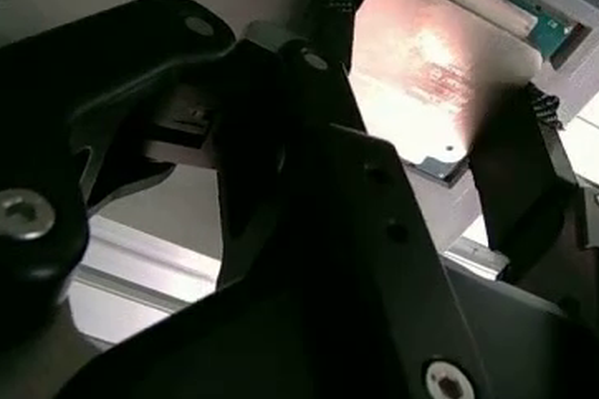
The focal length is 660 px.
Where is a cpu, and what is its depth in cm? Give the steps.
Location: (437, 58)
Edge pixels: (355, 15), (483, 115)
Size in the image = √((483 - 355)² + (115 - 15)²) = 162 px
Physical size ≈ 3.8 cm
Depth = focal length · physical size / size in the image = 660 · 3.8 / 162 = 15.5 cm
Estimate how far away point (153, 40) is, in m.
0.098
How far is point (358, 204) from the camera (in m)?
0.080
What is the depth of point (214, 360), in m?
0.063
